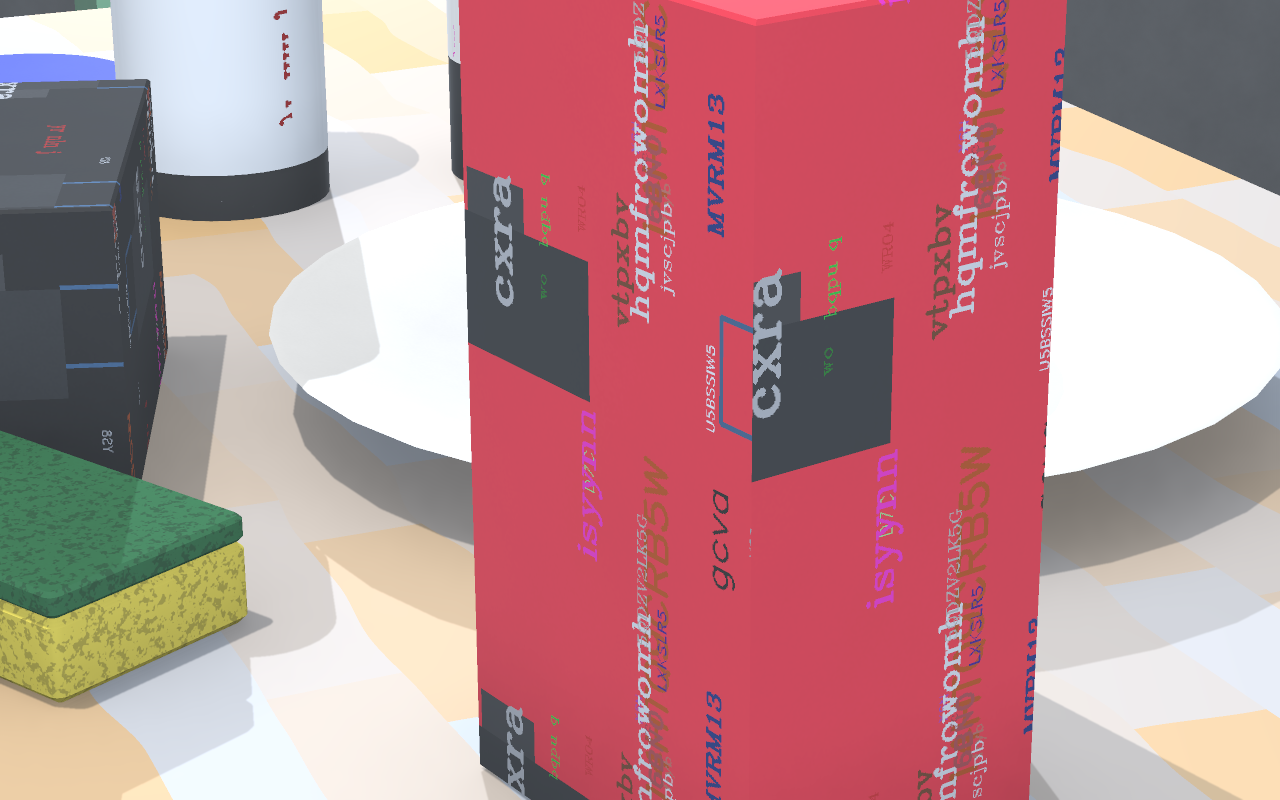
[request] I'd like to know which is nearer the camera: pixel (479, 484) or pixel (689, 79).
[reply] Pixel (689, 79) is closer to the camera.
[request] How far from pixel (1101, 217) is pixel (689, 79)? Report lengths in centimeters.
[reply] Around 39.9 cm, point to point.
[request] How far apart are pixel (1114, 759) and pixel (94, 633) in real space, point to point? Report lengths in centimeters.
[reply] It's about 21.1 cm.
